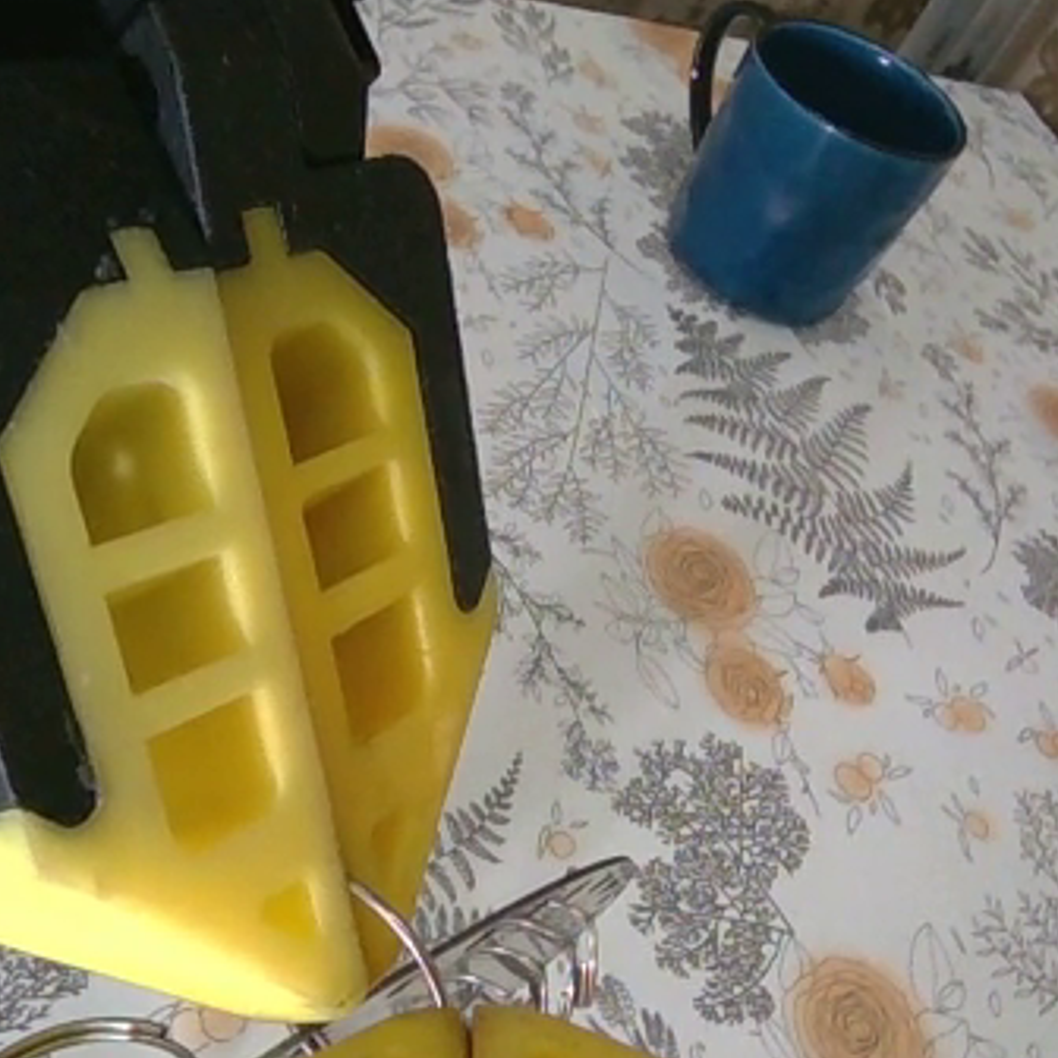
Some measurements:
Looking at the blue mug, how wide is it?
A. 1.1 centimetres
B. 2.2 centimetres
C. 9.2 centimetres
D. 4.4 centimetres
C
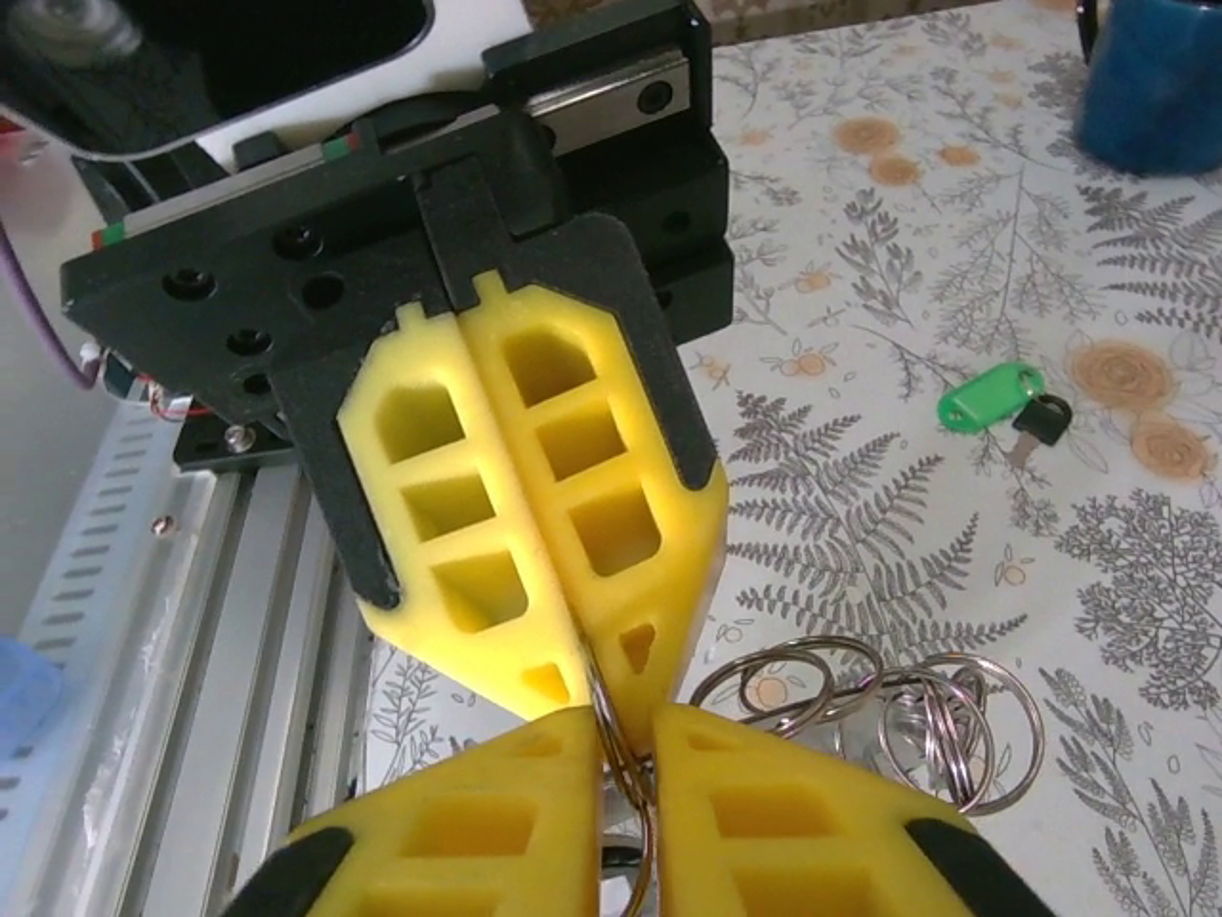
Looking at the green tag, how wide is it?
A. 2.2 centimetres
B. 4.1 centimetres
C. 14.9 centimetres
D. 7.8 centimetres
A
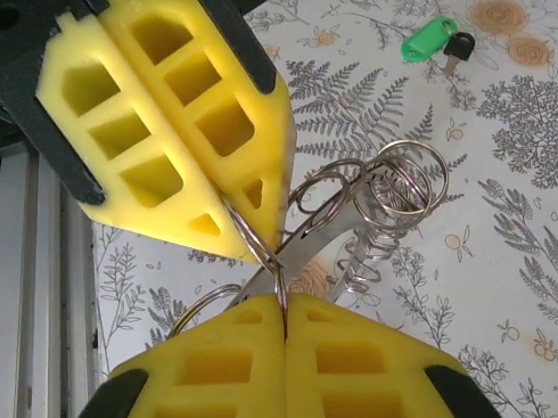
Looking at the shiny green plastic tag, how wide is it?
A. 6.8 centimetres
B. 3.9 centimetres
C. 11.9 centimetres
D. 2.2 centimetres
D
